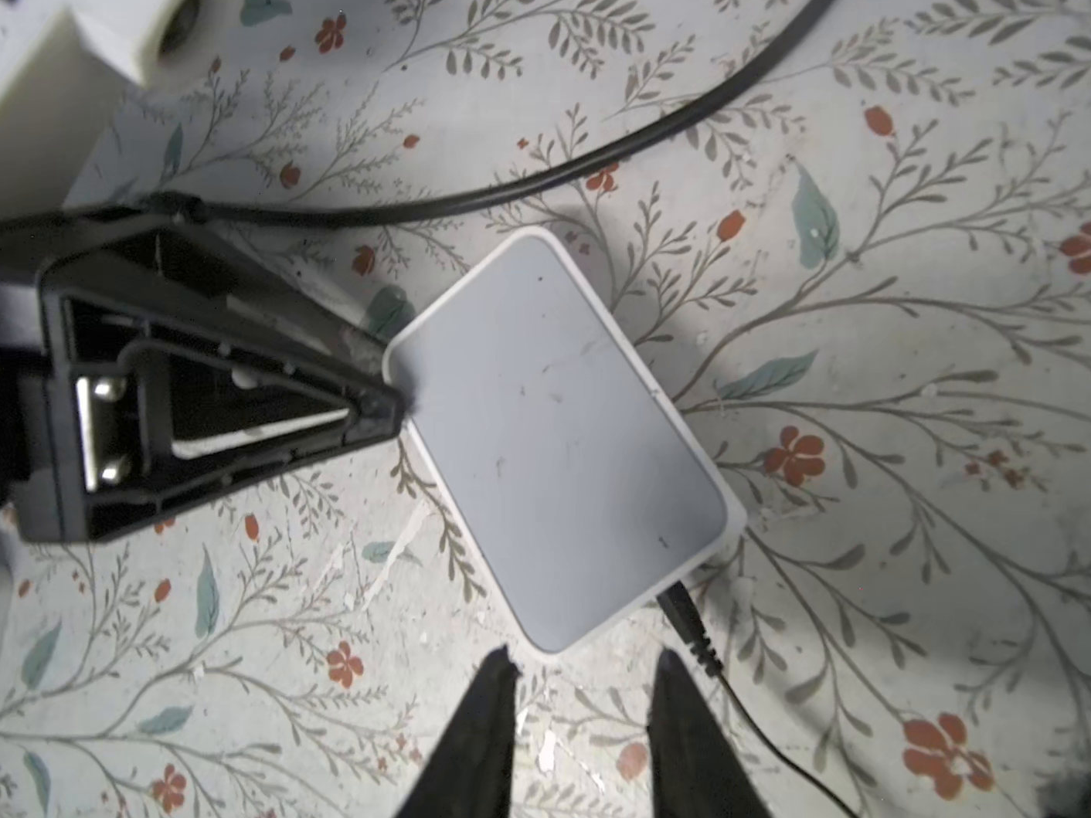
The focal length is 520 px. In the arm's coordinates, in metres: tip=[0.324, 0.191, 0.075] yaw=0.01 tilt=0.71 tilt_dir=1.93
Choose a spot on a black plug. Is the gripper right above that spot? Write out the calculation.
Black plug: pixel (685, 621)
Where the gripper would land: (624, 622)
Offset right in the picture: about 0.015 m
Offset up in the picture: about 0.000 m
Picture right, in the arm's axes = (cos(yaw), sin(yaw)) = (cos(0.01), sin(0.01)) = (1.000, 0.010)
Picture up, in the arm's axes = (-sin(yaw), cos(yaw)) = (-0.010, 1.000)
Move = offset right * picture right + offset up * picture up = 0.015 * (1.000, 0.010) + 0.000 * (-0.010, 1.000) = (0.015, 0.000) m
Target = tip + move = (0.324, 0.191) + (0.015, 0.000) = (0.339, 0.191) m
Distance to move = sqrt(0.015^2 + 0.000^2) = 0.015 m
Lined up (within 0.02 m)? 0.015 < 0.02, so yes
